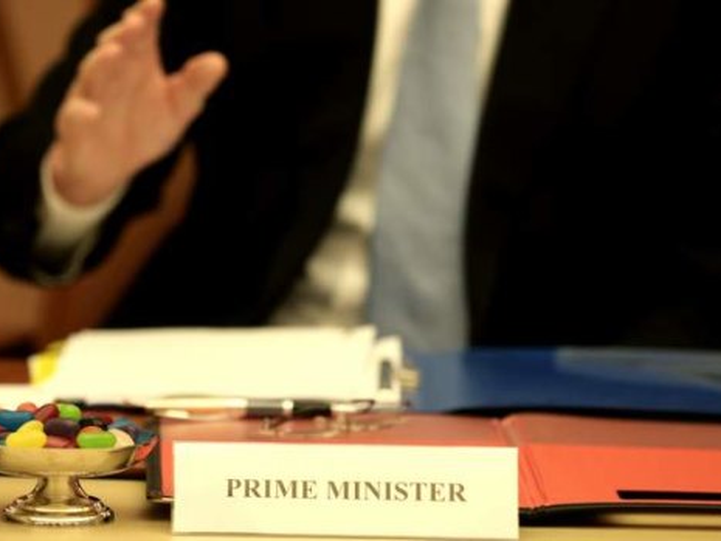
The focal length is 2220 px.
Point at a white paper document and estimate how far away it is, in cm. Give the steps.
Pixel: (228, 365)
Endpoints: (58, 365), (399, 361)
Size in the image = sqrt((399 - 58)^2 + (365 - 361)^2) = 341 px
Real size: about 26.2 cm
Distance = focal length * real size / size in the image = 2220 * 26.2 / 341 = 170.6 cm
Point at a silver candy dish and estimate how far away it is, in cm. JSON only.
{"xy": [56, 479], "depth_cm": 126.6}
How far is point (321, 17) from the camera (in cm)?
250.5
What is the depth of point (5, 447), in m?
1.245
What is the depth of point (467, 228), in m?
2.393
